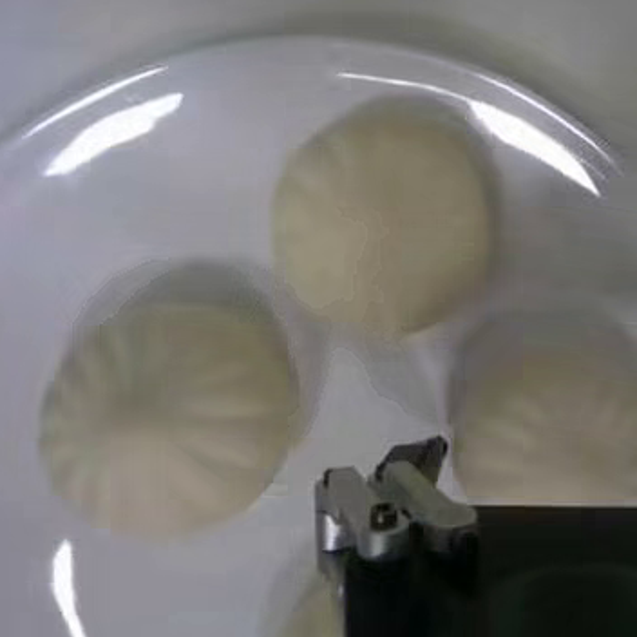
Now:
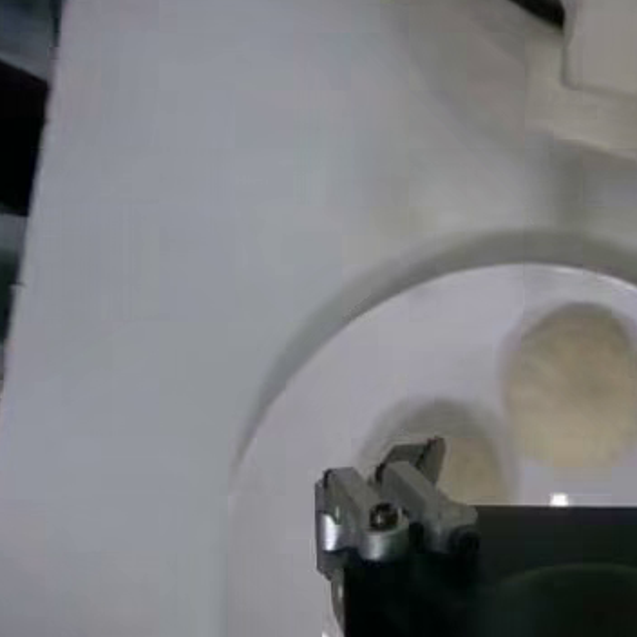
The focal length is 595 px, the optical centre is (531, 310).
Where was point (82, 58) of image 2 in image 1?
out of view
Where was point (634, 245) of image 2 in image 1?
[459, 27]
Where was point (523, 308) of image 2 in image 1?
[287, 113]
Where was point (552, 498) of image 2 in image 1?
[374, 389]
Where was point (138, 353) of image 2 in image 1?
out of view
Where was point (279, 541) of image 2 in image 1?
out of view
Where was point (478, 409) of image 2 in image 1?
[246, 273]
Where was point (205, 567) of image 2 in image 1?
out of view
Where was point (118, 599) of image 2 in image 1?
out of view
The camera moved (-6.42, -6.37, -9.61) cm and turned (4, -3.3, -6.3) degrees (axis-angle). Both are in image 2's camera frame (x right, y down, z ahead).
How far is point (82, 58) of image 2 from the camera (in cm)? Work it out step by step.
Same point in image 1: out of view, so can't triangulate
Depth ≈ 32.3 cm
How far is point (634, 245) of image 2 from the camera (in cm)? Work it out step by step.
Same point in image 1: (459, 27)
Lens distortion: small
With the camera's turn undone = (459, 27) rotated by (-4, 3.3, 6.3) degrees = (523, 73)
Parallax in y = 73 − 245 = -172 px
Pixels from centre = 73 − 310 = -237 px
Depth = (focal length × move down − pixels from centre × move ahead) / parallax = (595 × (-6.37) − (-237) × (-9.61)) / (-172) = (-3790.15 − 2277.57) / (-172) = -6067.72 / (-172) = 35.3 cm
